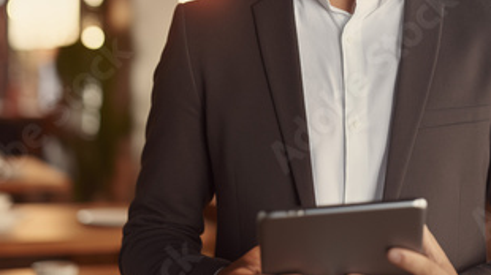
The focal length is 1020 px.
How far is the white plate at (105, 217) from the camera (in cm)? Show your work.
Edge pixels: (76, 216), (127, 217)
Real span ~ 22.0 cm
Apparent span = sqrt((127 - 76)**2 + (217 - 216)**2) = 51 px
Depth = focal length * real span / apparent span = 1020 * 22.0 / 51 = 440.0 cm
